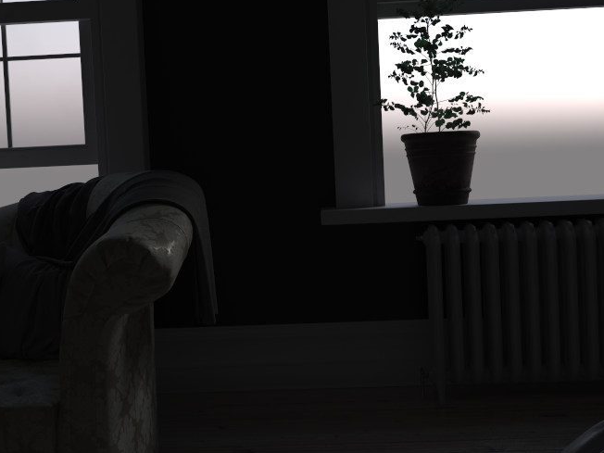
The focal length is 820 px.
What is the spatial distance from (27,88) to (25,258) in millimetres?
1207

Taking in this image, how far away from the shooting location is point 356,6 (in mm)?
3925

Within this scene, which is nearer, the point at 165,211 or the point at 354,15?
the point at 165,211

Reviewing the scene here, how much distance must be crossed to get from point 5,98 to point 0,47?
0.26m

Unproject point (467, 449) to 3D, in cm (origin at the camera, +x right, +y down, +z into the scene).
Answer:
(64, 86, 322)

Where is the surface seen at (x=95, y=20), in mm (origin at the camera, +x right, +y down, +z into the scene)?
(-1017, -1014, 4000)

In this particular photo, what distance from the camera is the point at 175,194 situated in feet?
9.51

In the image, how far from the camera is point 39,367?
9.66 feet

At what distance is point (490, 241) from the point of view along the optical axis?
375 centimetres

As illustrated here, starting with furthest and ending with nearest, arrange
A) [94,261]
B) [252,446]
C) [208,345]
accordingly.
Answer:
[208,345]
[252,446]
[94,261]

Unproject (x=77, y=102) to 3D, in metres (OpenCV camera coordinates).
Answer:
(-1.14, -0.63, 4.11)

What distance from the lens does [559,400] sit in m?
3.81

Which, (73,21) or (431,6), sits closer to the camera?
(431,6)

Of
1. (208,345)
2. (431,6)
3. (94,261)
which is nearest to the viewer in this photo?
(94,261)

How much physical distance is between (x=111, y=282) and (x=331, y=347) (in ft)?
6.16

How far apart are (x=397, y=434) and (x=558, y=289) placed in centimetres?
101

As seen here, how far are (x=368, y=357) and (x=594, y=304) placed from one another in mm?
1117

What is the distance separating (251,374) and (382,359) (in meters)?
0.66

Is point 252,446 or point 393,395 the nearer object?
point 252,446

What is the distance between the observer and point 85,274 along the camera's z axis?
251cm

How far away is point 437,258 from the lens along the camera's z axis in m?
3.75

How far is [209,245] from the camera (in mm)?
3184

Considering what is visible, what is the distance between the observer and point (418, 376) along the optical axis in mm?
4151
